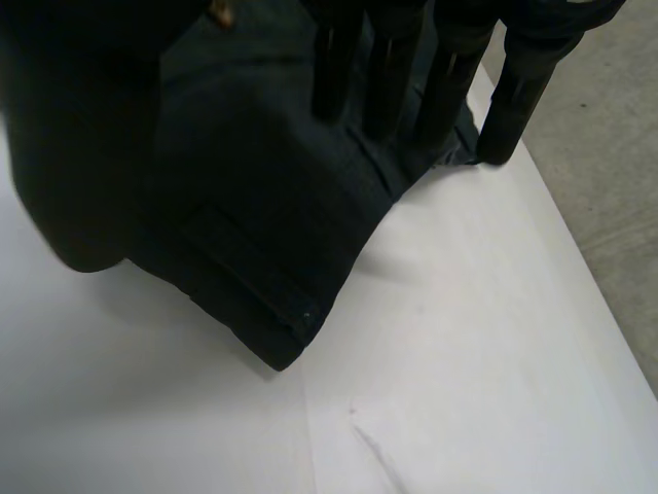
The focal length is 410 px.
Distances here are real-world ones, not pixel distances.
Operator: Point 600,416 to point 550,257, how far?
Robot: 18 cm
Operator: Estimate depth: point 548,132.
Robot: 66 cm
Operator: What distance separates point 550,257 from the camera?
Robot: 45 cm
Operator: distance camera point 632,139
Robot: 56 cm
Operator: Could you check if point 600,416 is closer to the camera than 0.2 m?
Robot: no
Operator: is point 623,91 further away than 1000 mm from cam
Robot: no
